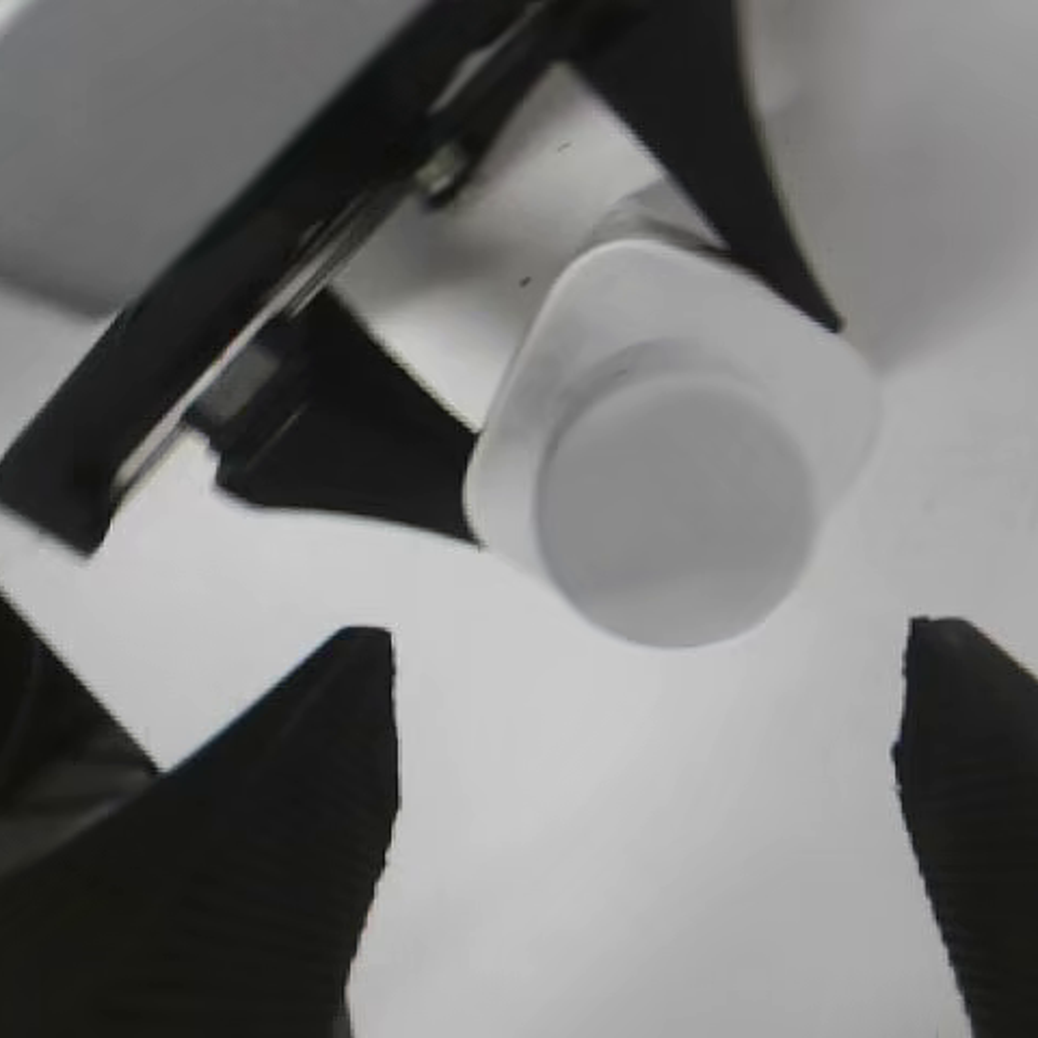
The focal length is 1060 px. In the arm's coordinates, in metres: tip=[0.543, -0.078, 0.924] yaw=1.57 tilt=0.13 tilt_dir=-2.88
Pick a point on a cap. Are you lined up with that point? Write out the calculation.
Cap: pixel (675, 509)
Going straight down, the gripper lands at: (658, 609)
Error right in the image ≈ 0.003 m
Error up in the image ≈ 0.014 m
Image right, in the arm's axes = (cos(yaw), sin(yaw)) = (cos(1.57), sin(1.57)) = (0.001, 1.000)
Image up, in the arm's axes = (-sin(yaw), cos(yaw)) = (-1.000, 0.001)
Move = error right × image right + error up × image up = 0.003 × (0.001, 1.000) + 0.014 × (-1.000, 0.001) = (-0.014, 0.003) m
Goal = tip + move = (0.543, -0.078) + (-0.014, 0.003) = (0.529, -0.075) m
Distance to move = √((-0.014)² + 0.003²) = 0.014 m
Lined up (within 0.02 m)? 0.014 < 0.02, so yes
